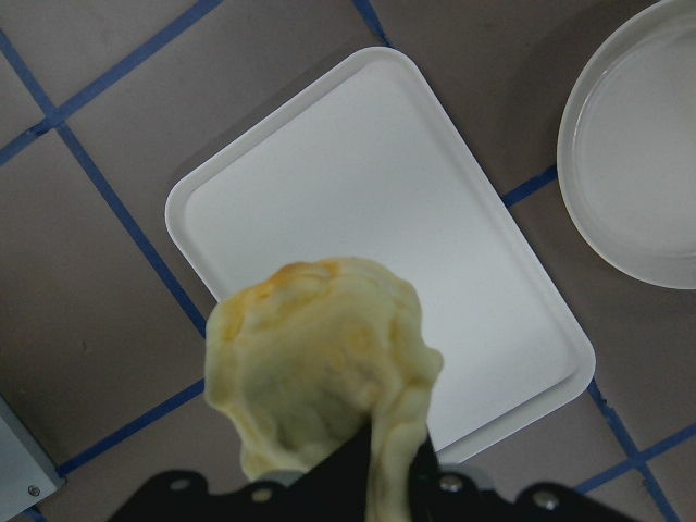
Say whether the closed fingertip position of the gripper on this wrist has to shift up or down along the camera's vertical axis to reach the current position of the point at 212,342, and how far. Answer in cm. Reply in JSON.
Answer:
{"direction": "up", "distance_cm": 3.0}

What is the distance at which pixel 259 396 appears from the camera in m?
0.16

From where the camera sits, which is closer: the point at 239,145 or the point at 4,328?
the point at 239,145

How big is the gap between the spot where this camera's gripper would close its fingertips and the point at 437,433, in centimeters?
26.9

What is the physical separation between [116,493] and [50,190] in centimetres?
26.3

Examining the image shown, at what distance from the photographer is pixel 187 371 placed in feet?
1.36

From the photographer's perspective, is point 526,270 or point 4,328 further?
point 4,328

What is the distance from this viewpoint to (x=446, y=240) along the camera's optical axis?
1.247 feet

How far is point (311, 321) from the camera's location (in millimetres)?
159

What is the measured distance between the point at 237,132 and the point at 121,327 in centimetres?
18.5

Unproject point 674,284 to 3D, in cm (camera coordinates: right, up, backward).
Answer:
(23.1, -1.7, -35.9)

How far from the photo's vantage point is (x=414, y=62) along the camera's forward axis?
36.1 cm

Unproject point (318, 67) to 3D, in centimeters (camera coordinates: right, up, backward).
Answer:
(-2.3, 13.9, -36.5)

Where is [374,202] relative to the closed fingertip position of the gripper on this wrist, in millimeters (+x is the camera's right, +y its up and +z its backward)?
(6, 101, -218)

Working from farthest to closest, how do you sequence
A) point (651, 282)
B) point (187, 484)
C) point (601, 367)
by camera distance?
point (601, 367) → point (651, 282) → point (187, 484)

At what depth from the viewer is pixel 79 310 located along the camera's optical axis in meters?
0.41

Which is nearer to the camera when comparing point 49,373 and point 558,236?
point 558,236

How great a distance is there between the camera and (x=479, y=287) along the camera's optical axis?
38.5 centimetres

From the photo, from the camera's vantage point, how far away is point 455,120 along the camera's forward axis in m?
0.37

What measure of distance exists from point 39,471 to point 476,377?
377 mm

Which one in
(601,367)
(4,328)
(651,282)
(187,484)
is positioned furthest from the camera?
(4,328)

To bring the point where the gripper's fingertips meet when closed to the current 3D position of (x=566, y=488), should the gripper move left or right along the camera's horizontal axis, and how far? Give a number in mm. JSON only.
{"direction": "right", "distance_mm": 34}

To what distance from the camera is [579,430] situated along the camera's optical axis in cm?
40.1

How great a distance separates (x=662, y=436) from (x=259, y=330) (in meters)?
0.38

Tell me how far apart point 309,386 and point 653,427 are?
14.24 inches

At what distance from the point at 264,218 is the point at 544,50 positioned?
23.4 cm

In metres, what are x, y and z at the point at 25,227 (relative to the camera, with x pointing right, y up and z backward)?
(-0.258, 0.026, -0.401)
